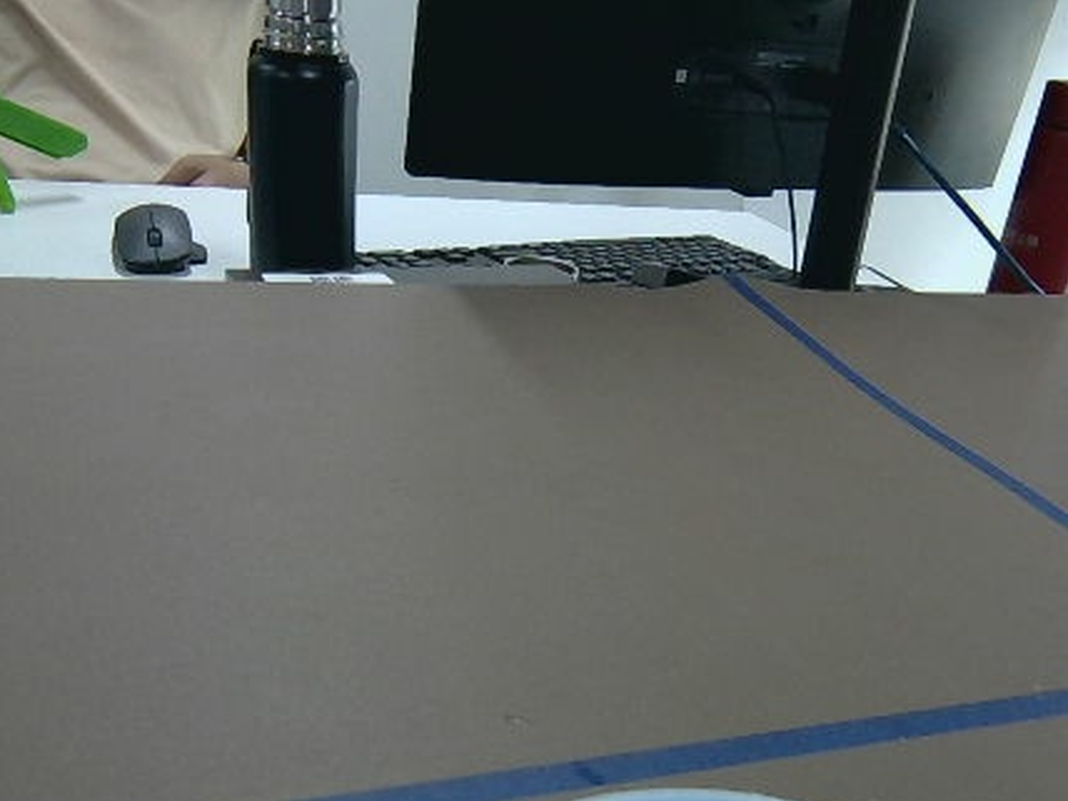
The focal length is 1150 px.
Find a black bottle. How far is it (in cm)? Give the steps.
Location: (298, 76)
Edges: (248, 127), (355, 127)
Size in the image = 355 - 248 = 107 px
True size ≈ 6.8 cm
Depth = focal length × true size / size in the image = 1150 × 6.8 / 107 = 73.1 cm
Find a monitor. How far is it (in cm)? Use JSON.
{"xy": [692, 83], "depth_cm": 75.0}
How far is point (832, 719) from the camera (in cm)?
30.8
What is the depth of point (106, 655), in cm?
29.4
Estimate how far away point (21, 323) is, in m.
0.498
